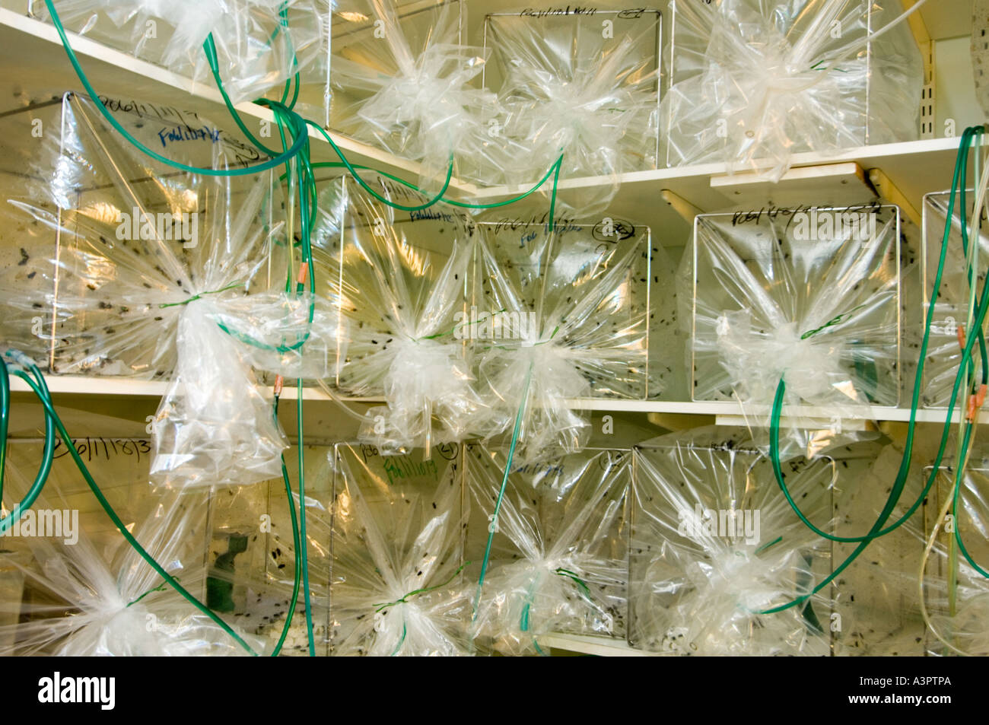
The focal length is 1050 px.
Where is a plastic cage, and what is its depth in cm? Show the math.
Pixel: (946, 294)
Edge pixels: (939, 407), (949, 193)
Apparent span = √((949 - 939)² + (407 - 193)²) = 214 px
Real span ≈ 24.5 cm
Depth = focal length × real span / apparent span = 1050 × 24.5 / 214 = 120.2 cm
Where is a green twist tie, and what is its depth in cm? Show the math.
Pixel: (419, 590)
Edge pixels: (375, 612), (469, 563)
Apparent span = √((469 - 375)² + (612 - 563)²) = 106 px
Real span ≈ 13.2 cm
Depth = focal length × real span / apparent span = 1050 × 13.2 / 106 = 130.8 cm
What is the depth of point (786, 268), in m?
1.277
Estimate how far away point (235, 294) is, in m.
1.160
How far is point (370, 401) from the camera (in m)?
1.356
